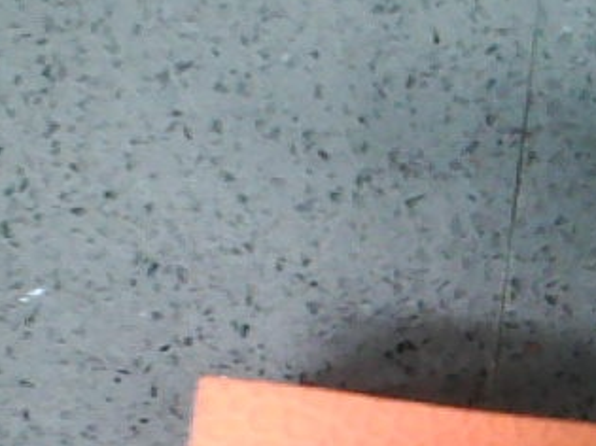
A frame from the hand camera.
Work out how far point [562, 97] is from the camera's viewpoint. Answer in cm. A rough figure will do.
approximately 19 cm
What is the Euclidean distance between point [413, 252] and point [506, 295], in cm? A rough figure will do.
approximately 2 cm
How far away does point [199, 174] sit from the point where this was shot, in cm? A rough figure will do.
approximately 20 cm
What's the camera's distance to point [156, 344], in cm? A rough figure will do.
approximately 19 cm
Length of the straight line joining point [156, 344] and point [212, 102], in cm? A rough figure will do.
approximately 5 cm
